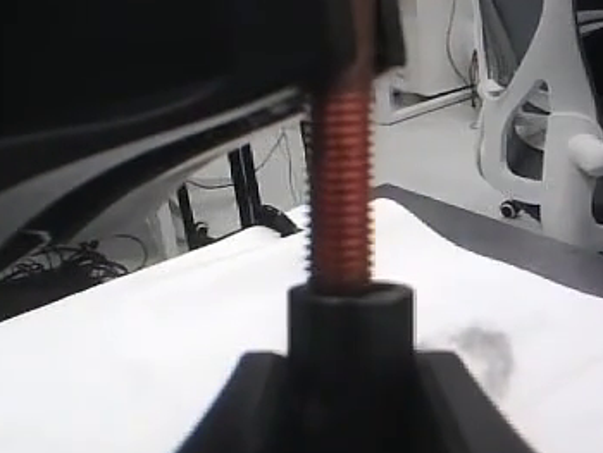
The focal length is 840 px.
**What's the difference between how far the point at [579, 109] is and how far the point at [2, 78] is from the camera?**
Just about 4.5 ft.

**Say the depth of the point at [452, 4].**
The depth is 12.2 ft.

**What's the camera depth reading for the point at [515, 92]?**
Approximately 5.2 ft.

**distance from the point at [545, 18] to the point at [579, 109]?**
roughly 0.6 ft

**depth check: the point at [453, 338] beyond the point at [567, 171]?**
No.

